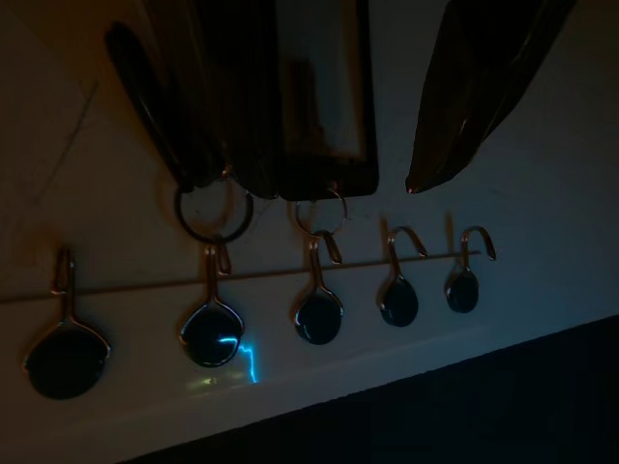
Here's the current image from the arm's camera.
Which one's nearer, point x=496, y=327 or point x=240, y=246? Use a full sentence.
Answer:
Comparing point x=496, y=327 with point x=240, y=246, the nearer to the camera is point x=240, y=246.
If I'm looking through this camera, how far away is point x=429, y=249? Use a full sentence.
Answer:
The camera is separated from point x=429, y=249 by 191 mm.
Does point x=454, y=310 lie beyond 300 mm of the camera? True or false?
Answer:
false
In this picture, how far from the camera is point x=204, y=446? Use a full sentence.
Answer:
The distance from the camera to point x=204, y=446 is 140 mm.
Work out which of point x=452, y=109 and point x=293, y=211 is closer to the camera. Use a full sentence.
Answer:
Between point x=452, y=109 and point x=293, y=211, the lens is nearest to point x=452, y=109.
